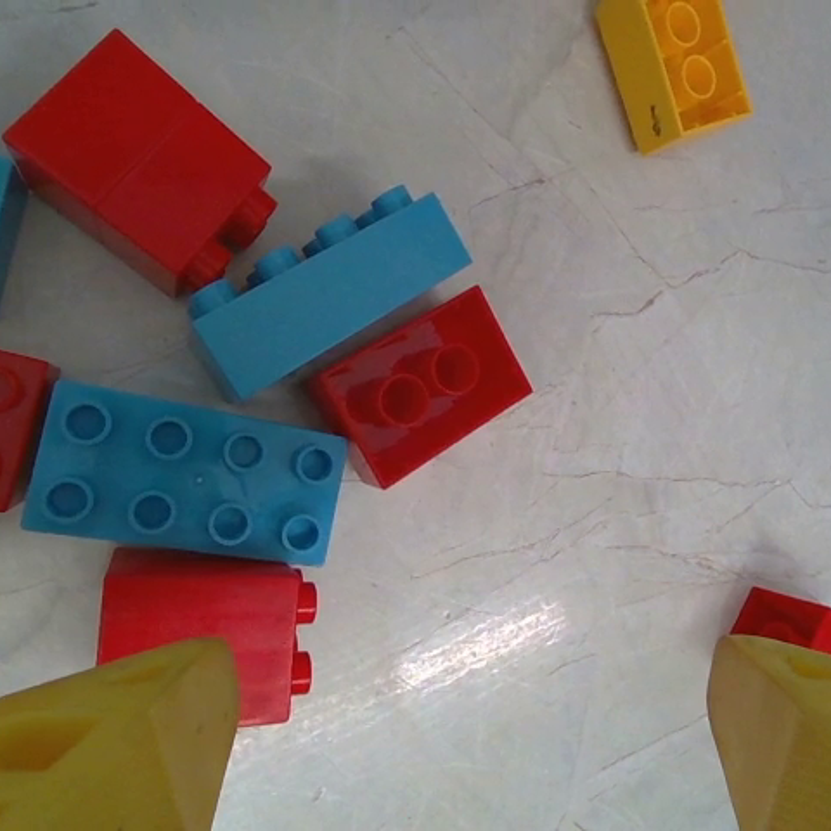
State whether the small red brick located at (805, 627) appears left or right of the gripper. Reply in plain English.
The side of the gripper that the small red brick located at (805, 627) is on is the right.
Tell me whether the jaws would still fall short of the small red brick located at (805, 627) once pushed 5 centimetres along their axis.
yes
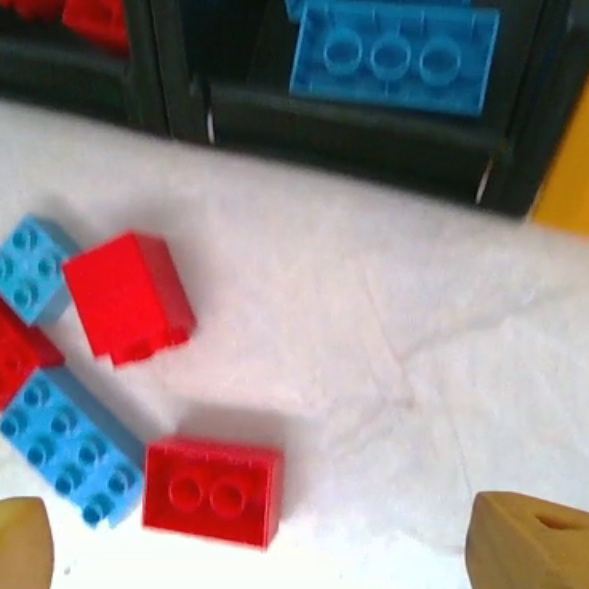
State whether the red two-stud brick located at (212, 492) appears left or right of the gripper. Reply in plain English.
The side of the gripper that the red two-stud brick located at (212, 492) is on is the left.
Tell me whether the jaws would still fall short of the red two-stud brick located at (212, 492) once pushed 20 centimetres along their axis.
no
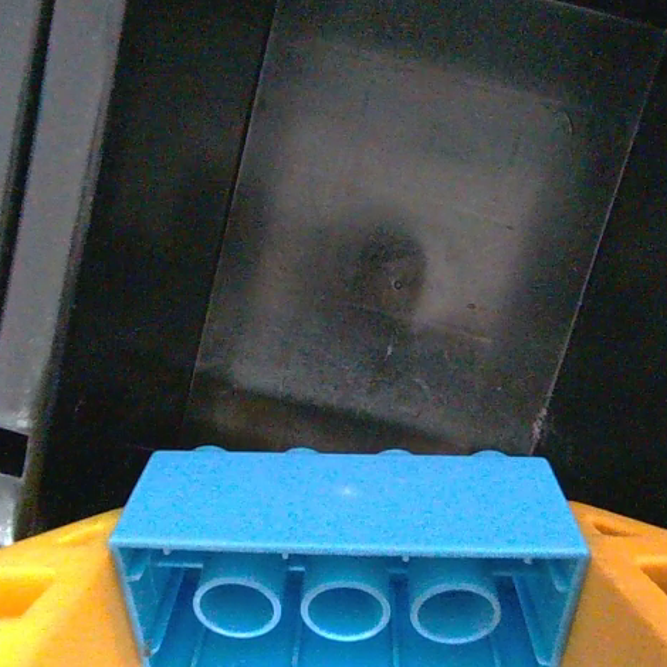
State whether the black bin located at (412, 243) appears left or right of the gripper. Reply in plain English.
The side of the gripper that the black bin located at (412, 243) is on is the right.
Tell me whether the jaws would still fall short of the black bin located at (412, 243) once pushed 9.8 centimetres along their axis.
no
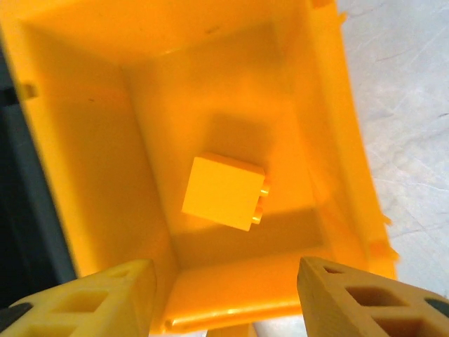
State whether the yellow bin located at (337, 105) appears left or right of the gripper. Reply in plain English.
The side of the gripper that the yellow bin located at (337, 105) is on is the right.
